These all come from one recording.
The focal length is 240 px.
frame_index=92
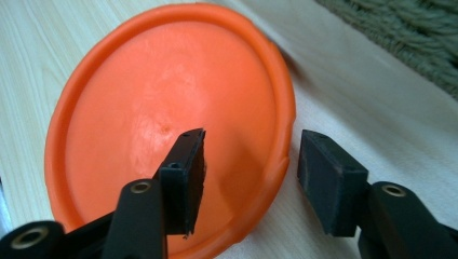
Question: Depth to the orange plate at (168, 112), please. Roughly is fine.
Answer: 138 mm.

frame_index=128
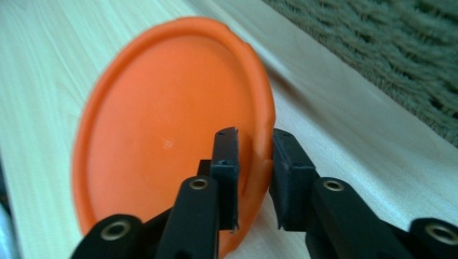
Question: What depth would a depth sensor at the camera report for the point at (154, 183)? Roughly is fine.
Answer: 133 mm.

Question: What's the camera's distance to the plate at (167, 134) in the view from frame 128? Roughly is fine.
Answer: 142 mm.

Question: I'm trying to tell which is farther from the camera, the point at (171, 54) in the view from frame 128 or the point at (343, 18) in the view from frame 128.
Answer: The point at (171, 54) in the view from frame 128.

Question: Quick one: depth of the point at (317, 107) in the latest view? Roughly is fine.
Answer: 144 mm.

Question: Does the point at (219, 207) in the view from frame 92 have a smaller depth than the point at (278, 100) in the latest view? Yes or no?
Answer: Yes.

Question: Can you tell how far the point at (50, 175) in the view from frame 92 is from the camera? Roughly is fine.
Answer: 136 mm.

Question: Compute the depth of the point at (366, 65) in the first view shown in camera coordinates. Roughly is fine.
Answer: 118 mm.

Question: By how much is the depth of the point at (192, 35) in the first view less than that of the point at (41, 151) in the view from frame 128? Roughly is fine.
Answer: 48 mm.

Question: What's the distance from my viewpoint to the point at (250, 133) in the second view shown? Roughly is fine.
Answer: 100 mm.

